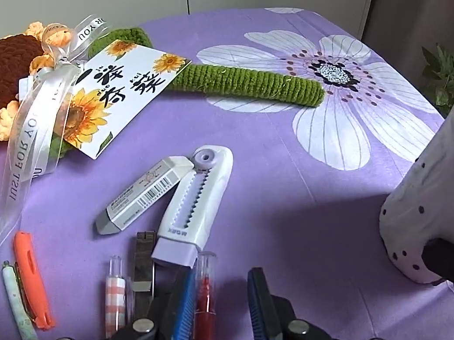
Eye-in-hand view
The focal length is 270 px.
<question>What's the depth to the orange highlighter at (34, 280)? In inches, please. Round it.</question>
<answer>5 inches from the camera.</answer>
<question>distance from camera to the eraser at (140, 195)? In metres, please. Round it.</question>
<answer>The eraser at (140, 195) sits about 0.14 metres away.</answer>
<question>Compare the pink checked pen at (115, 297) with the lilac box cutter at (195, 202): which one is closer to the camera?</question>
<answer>It's the pink checked pen.</answer>
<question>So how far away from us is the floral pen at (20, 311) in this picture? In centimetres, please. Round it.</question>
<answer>I'd say 11 centimetres.</answer>
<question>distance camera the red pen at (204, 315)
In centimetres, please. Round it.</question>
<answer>I'd say 12 centimetres.</answer>
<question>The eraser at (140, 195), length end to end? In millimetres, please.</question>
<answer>Somewhere around 67 millimetres.</answer>
